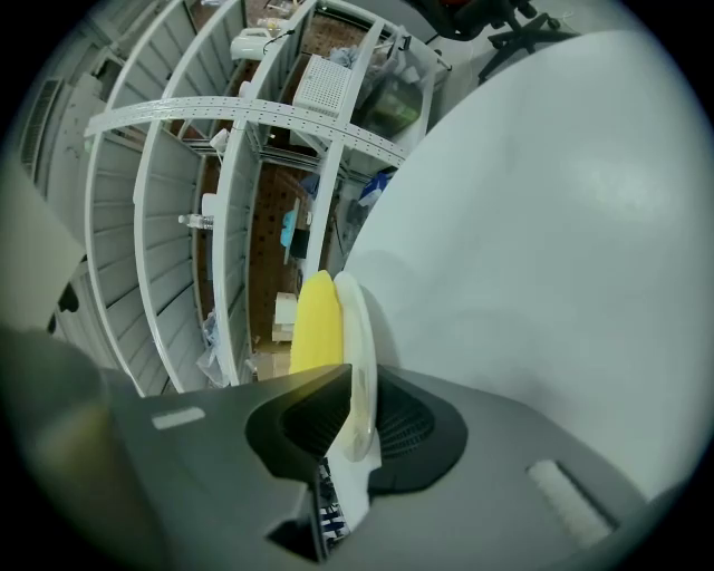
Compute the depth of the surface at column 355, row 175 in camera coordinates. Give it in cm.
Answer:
The depth is 117.1 centimetres.
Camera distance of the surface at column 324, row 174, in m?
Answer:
I'd say 0.660 metres.
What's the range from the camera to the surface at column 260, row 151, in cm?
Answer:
Roughly 84.6 centimetres from the viewpoint.
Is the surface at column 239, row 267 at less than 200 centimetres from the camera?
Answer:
yes
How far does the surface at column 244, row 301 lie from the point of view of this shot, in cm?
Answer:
It's about 118.2 centimetres away.
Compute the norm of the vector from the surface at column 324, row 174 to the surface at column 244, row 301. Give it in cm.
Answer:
approx 110.7 centimetres
